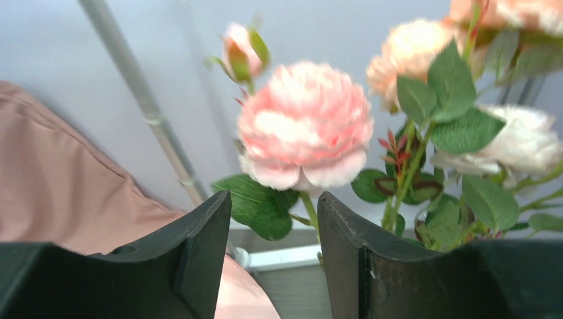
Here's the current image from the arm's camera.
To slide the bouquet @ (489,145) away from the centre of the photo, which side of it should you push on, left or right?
left
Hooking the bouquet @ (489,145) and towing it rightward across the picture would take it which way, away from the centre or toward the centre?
away from the centre
